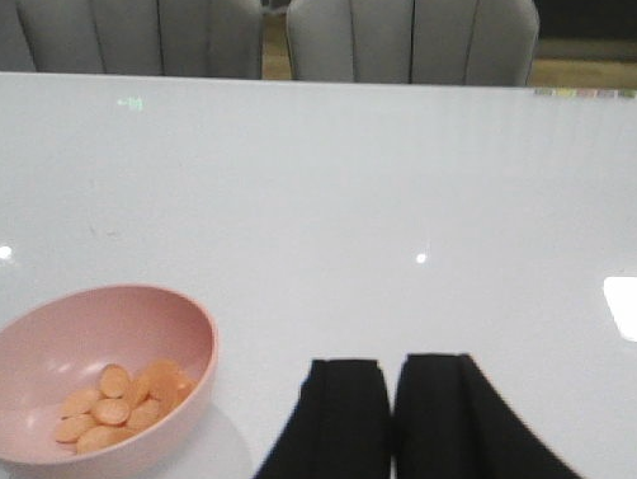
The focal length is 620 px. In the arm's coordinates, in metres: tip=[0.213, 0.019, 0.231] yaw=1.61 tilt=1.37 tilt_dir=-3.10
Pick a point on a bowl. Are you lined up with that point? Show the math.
Bowl: pixel (52, 352)
Going straight down, the gripper lands at: (393, 404)
Gap right in the image ≈ -0.200 m
Gap up in the image ≈ 0.196 m
Image right, in the arm's axes = (cos(yaw), sin(yaw)) = (cos(1.61), sin(1.61)) = (-0.039, 0.999)
Image up, in the arm's axes = (-sin(yaw), cos(yaw)) = (-0.999, -0.039)
Move = gap right × image right + gap up × image up = -0.200 × (-0.039, 0.999) + 0.196 × (-0.999, -0.039) = (-0.188, -0.207) m
Target = tip + move = (0.213, 0.019) + (-0.188, -0.207) = (0.025, -0.188) m
Length of the move = √((-0.188)² + (-0.207)²) = 0.280 m
Lined up (within 0.02 m)? 0.280 ≥ 0.02, so no
